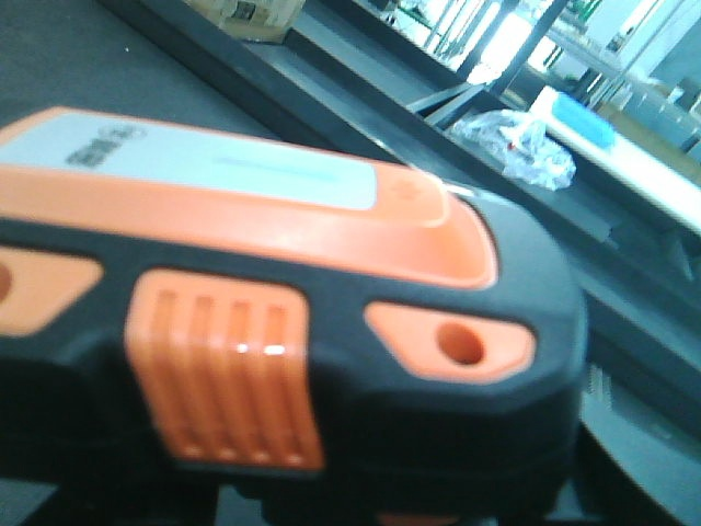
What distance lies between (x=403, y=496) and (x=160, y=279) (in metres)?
0.04

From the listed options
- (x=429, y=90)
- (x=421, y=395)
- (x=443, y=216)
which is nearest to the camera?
(x=421, y=395)

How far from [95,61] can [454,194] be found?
2.352ft

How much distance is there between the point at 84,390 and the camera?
5.8cm

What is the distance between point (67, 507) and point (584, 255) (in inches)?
37.17

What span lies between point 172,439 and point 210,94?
0.75 metres

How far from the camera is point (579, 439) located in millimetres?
87

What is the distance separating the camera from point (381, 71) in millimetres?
1491

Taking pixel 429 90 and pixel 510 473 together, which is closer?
pixel 510 473

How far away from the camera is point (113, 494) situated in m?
0.08

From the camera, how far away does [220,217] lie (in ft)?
0.23

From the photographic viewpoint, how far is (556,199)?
1.39 meters

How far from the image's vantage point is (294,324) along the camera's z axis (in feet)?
0.20

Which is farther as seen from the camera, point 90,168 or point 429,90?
point 429,90

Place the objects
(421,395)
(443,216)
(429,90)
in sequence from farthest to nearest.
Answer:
(429,90) → (443,216) → (421,395)

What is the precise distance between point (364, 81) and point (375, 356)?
3.162 ft

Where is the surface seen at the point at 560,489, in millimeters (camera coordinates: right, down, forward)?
(28, 33, 73)

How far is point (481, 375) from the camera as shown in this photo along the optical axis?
6.0cm

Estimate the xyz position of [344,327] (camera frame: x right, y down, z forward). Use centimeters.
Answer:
(-0.1, 0.9, 6.2)

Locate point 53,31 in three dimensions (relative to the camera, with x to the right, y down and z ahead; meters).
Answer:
(-0.377, -0.272, 0.688)

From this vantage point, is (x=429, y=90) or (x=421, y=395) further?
(x=429, y=90)

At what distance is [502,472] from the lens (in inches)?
2.51

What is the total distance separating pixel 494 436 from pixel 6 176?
6.9 centimetres
